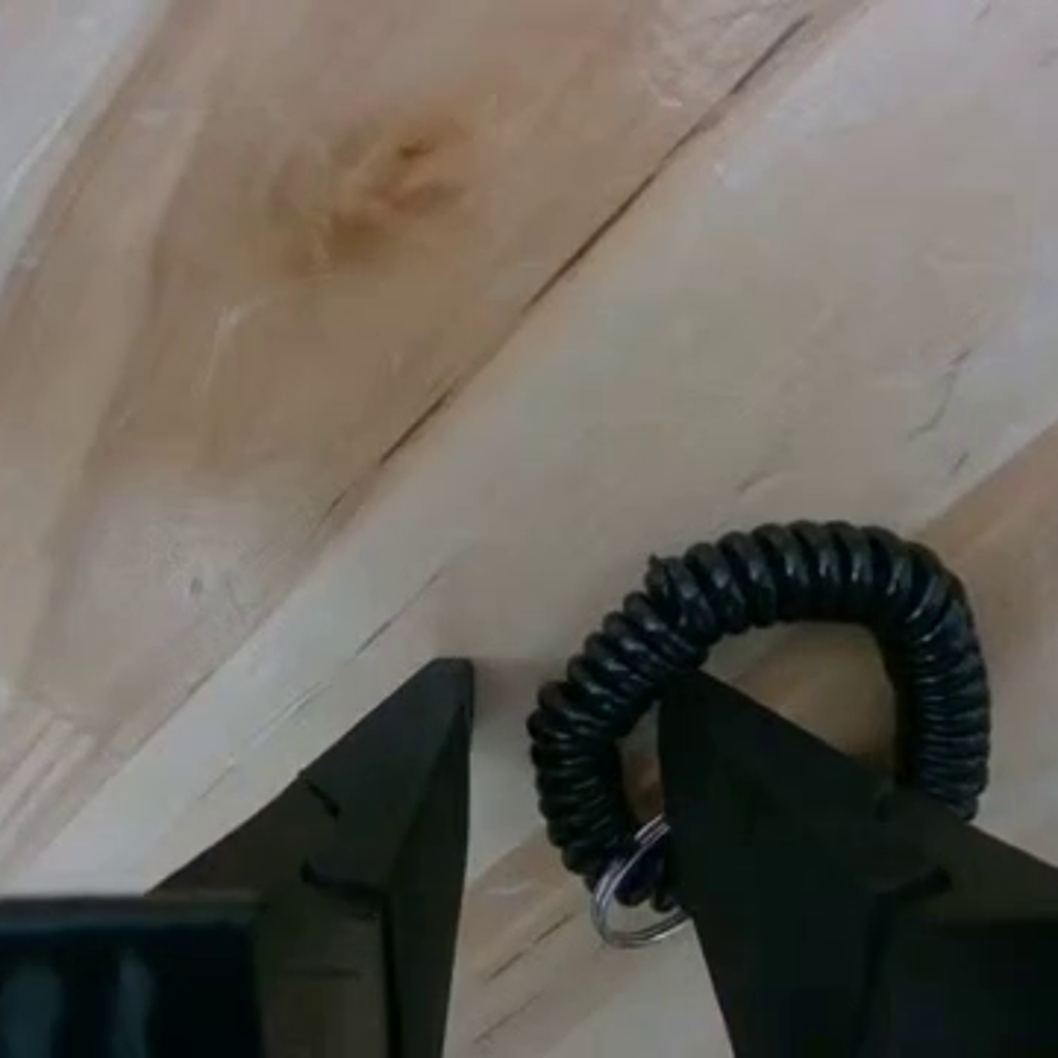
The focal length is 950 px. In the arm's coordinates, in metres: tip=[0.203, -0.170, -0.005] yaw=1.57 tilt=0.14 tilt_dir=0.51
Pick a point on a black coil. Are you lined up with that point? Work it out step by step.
Black coil: pixel (809, 571)
Where the gripper would land: (570, 706)
Gap right in the image ≈ 0.021 m
Gap up in the image ≈ 0.022 m
Image right, in the arm's axes = (cos(yaw), sin(yaw)) = (cos(1.57), sin(1.57)) = (0.001, 1.000)
Image up, in the arm's axes = (-sin(yaw), cos(yaw)) = (-1.000, 0.001)
Move = gap right * image right + gap up * image up = 0.021 * (0.001, 1.000) + 0.022 * (-1.000, 0.001) = (-0.022, 0.021) m
Goal = tip + move = (0.203, -0.170) + (-0.022, 0.021) = (0.181, -0.149) m
Length of the move = sqrt((-0.022)^2 + 0.021^2) = 0.030 m
Lined up (within 0.02 m)? 0.030 >= 0.02, so no
